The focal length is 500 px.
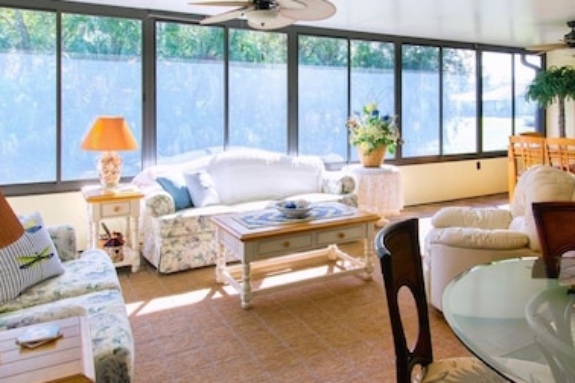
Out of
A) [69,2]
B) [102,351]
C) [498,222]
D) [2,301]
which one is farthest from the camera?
[69,2]

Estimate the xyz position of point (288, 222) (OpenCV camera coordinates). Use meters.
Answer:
(0.02, 0.24, 3.85)

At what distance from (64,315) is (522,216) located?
9.45 feet

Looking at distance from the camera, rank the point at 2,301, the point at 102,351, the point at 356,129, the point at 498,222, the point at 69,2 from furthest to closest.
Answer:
the point at 356,129 → the point at 69,2 → the point at 498,222 → the point at 2,301 → the point at 102,351

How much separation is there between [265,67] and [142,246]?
2615 mm

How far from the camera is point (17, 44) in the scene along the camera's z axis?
16.8ft

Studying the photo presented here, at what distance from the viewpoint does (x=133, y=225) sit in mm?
4757

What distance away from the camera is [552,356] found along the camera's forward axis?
1.38m

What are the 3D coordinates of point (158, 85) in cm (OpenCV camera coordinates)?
(-138, -115, 561)

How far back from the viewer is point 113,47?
5444mm

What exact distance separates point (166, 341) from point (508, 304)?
2109mm

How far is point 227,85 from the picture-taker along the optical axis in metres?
5.94

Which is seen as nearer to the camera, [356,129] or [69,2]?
[69,2]

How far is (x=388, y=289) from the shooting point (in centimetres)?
151

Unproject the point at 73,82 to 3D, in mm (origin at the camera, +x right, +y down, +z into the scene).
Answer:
(-2154, -1105, 5321)

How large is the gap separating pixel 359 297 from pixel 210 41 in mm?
3601

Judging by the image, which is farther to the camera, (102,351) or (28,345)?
(102,351)

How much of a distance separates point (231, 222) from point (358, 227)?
1.01 m

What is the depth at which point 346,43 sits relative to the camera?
6.79 metres

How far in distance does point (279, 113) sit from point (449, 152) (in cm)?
313

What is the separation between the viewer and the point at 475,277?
2.09m

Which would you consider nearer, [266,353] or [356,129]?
[266,353]

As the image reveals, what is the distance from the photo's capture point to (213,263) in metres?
4.73
